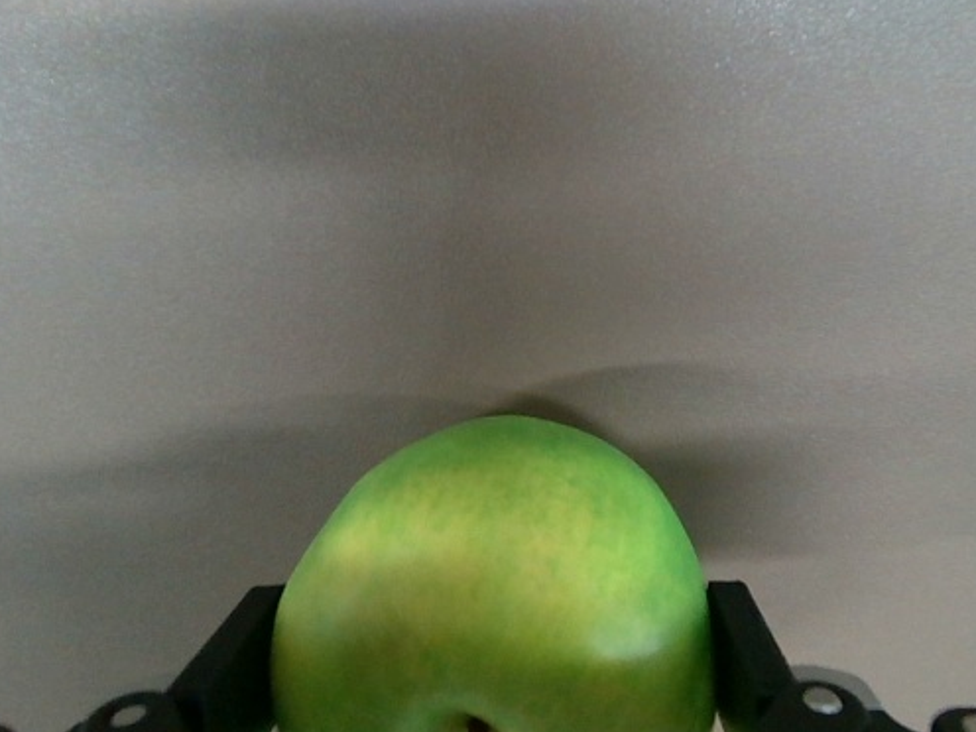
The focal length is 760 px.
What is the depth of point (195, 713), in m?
0.114
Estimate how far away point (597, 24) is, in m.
0.137
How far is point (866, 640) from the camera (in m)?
0.184
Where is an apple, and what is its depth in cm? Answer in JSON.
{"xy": [490, 628], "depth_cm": 11.4}
